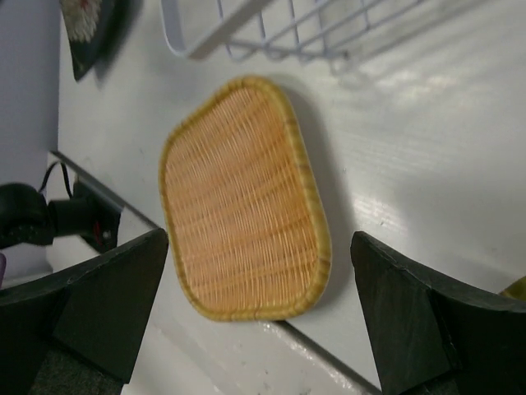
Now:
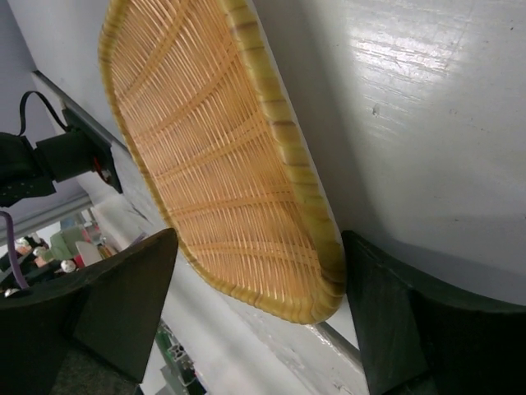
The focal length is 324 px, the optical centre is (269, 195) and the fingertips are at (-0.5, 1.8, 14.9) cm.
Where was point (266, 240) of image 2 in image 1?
[271, 261]
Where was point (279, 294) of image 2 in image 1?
[277, 300]
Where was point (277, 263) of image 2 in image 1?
[278, 276]
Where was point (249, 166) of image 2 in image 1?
[268, 208]
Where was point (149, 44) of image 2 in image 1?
[212, 134]
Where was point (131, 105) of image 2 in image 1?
[176, 175]
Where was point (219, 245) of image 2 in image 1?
[225, 280]
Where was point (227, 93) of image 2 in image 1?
[263, 162]
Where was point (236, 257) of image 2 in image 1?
[240, 284]
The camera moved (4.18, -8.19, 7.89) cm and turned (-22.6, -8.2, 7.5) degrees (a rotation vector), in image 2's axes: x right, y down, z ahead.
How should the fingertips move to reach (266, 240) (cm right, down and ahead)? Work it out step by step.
In image 1: (271, 261)
Lens distortion: small
Without the rotation = (271, 261) rotated by (22.6, 8.2, -7.5) degrees = (318, 128)
Shift in y = 128 - 240 = -112 px
Pixels from centre = 128 - 195 = -67 px
Depth = (focal length * move down - pixels from centre * move ahead) / shift = (324 * (-8.19) - (-67) * 7.89) / (-112) = (-2653.56 - (-528.63)) / (-112) = -2124.93 / (-112) = 19.0 cm
Right of the camera = (x - centre x) * depth / focal length = (266 - 269) * 19.0 / 324 = -0.2 cm
Down from the camera = (y - centre y) * depth / focal length = (240 - 195) * 19.0 / 324 = 2.6 cm
From the fingertips = (right, down, depth) - fingertips = (-0.2, 2.6, 19.0) - (-0.5, 1.8, 14.9) = (0.3, 0.8, 4.1) cm
Would closing now pinch that exact spot? no
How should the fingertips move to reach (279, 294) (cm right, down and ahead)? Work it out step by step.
In image 1: (277, 300)
Lens distortion: small
Without the rotation = (277, 300) rotated by (22.6, 8.2, -7.5) degrees = (328, 164)
Shift in y = 164 - 294 = -130 px
Pixels from centre = 164 - 195 = -31 px
Depth = (focal length * move down - pixels from centre * move ahead) / shift = (324 * (-8.19) - (-31) * 7.89) / (-130) = (-2653.56 - (-244.59)) / (-130) = -2408.97 / (-130) = 18.5 cm
Right of the camera = (x - centre x) * depth / focal length = (279 - 269) * 18.5 / 324 = 0.6 cm
Down from the camera = (y - centre y) * depth / focal length = (294 - 195) * 18.5 / 324 = 5.7 cm
From the fingertips = (right, down, depth) - fingertips = (0.6, 5.7, 18.5) - (-0.5, 1.8, 14.9) = (1.1, 3.9, 3.6) cm
Would closing now pinch that exact spot? no
